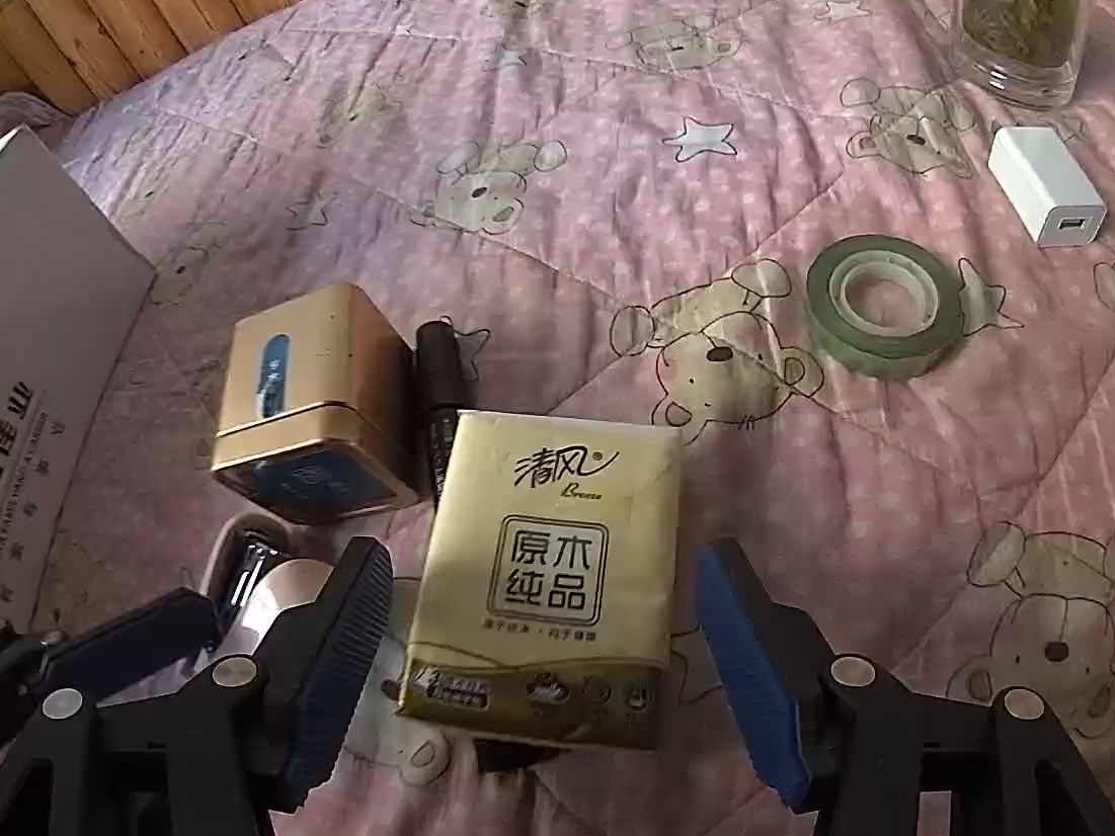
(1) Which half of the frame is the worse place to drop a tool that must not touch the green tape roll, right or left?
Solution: right
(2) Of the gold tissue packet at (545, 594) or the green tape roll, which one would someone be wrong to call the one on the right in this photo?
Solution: the gold tissue packet
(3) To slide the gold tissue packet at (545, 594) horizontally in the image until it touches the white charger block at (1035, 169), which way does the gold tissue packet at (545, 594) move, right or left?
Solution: right
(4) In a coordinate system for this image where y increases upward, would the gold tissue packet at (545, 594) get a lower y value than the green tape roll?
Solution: yes
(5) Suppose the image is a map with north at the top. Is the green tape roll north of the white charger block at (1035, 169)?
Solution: no
